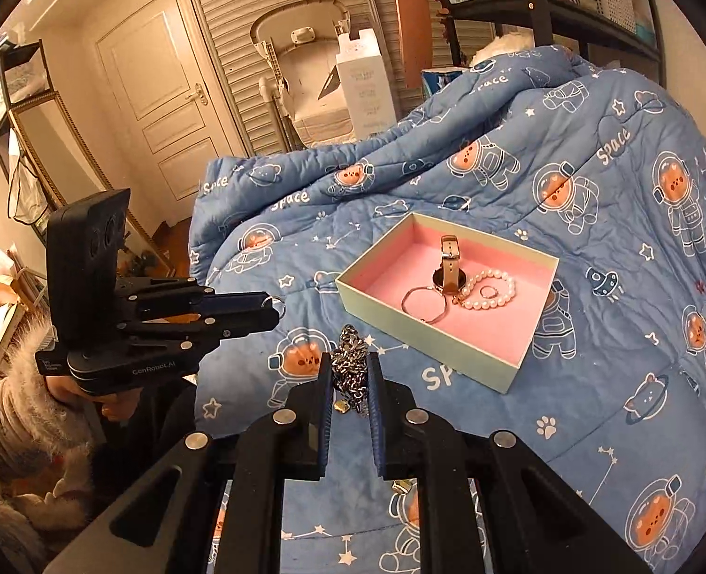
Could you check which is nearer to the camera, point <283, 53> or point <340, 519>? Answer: Point <340, 519>.
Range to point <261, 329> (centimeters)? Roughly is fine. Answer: About 19 cm.
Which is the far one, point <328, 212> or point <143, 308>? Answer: Point <328, 212>.
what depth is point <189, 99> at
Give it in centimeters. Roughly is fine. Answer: About 157 cm.
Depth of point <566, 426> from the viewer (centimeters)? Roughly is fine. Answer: About 18 cm.
